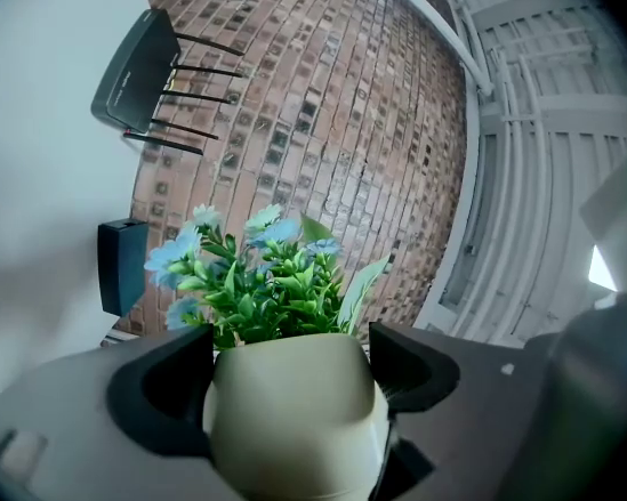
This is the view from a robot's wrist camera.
**When you look at this picture and think about how far things are from the camera, which would you say is nearer, point column 283, row 164 or point column 410, row 111? Use a full sentence.**
Between point column 410, row 111 and point column 283, row 164, the nearer to the camera turns out to be point column 283, row 164.

**What's the z-distance of point column 178, row 177 from the camera? Use a full sentence.**
From the lens, point column 178, row 177 is about 379 mm away.

**Could you check which is nearer to the camera, point column 300, row 153 or point column 206, row 192? Use a full sentence.**
Looking at point column 300, row 153 and point column 206, row 192, the camera sits closer to point column 206, row 192.

**how far away is point column 217, row 203 from the camera in this shot
Use a full sentence.**
Along the camera's viewing axis, point column 217, row 203 is 448 mm out.

**Give me the depth of point column 398, row 236. Use a full sentence.**
From the viewpoint of this photo, point column 398, row 236 is 802 mm away.

